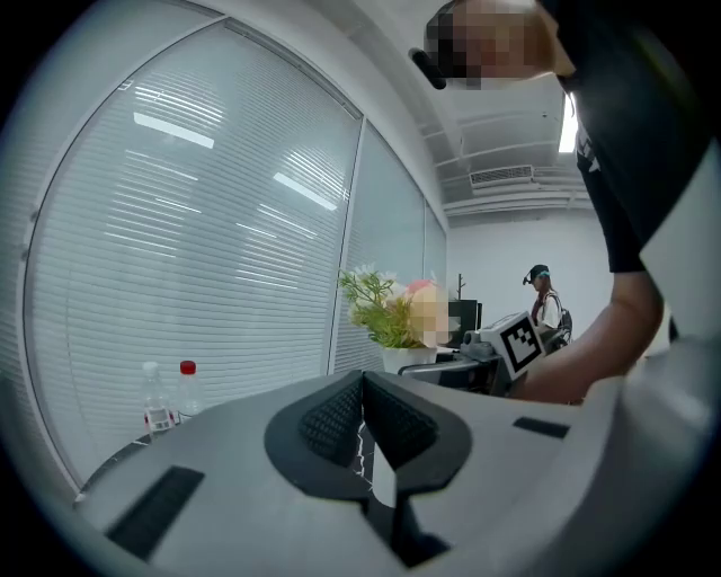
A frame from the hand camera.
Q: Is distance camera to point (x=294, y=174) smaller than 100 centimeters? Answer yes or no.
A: Yes
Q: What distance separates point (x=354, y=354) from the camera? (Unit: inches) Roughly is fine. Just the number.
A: 35
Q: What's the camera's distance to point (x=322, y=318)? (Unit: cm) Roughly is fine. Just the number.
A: 73
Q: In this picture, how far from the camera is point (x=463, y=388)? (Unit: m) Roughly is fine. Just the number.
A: 0.15
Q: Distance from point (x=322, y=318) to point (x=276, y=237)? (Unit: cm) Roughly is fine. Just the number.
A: 38
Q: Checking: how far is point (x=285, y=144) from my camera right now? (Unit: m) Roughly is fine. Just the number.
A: 0.54
